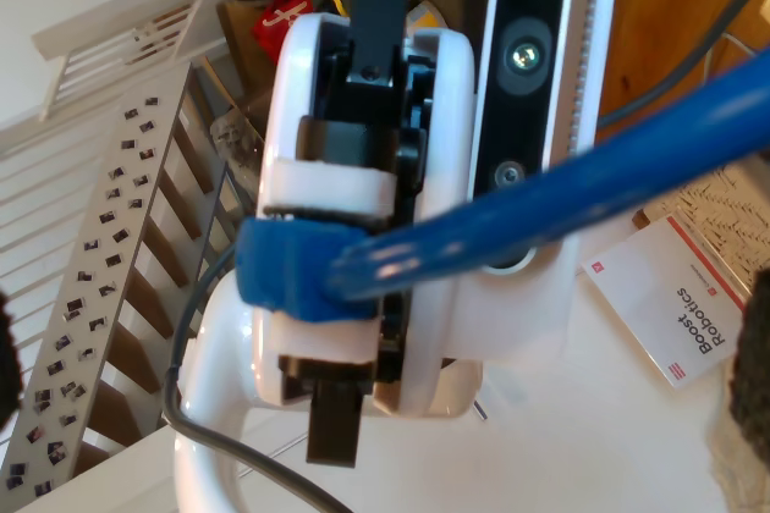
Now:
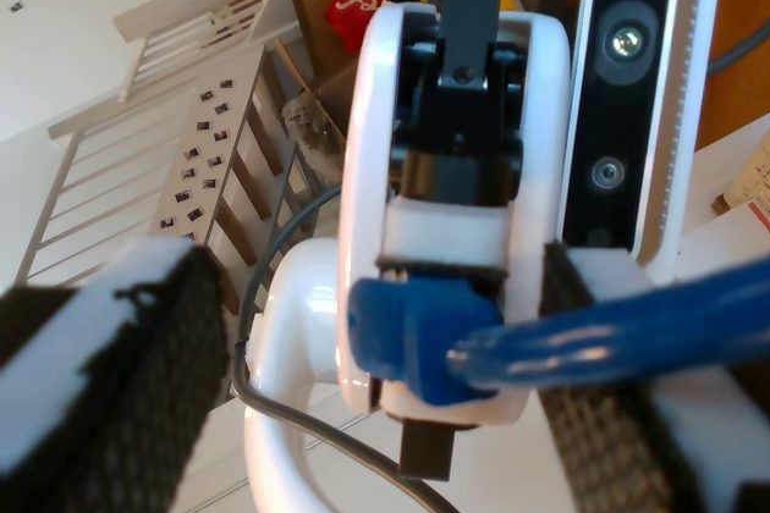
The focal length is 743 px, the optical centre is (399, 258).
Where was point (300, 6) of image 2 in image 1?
[226, 23]
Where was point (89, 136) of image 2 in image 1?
[8, 156]
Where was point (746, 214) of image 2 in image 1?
[664, 228]
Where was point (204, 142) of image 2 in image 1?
[129, 161]
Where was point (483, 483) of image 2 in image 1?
[418, 502]
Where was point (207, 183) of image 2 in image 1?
[133, 203]
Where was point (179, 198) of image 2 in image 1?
[103, 219]
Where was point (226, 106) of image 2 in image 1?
[152, 124]
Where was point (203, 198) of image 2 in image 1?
[129, 218]
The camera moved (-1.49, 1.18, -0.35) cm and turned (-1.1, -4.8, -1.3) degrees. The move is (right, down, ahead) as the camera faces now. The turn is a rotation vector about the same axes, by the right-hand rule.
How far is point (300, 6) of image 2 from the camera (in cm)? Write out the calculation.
Match in image 1: (226, 23)
Lens distortion: small
Without the rotation = (226, 23) rotated by (1.1, 4.8, 1.3) degrees = (295, 8)
Disparity in x = 295 - 300 = -5 px, too small to triangulate
Depth ~ 348.0 cm
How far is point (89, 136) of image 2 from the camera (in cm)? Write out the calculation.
Match in image 1: (8, 156)
Lens distortion: small
Without the rotation = (8, 156) rotated by (1.1, 4.8, 1.3) degrees = (86, 138)
Disparity in x = 86 - 89 = -3 px, too small to triangulate
Depth ~ 350.3 cm
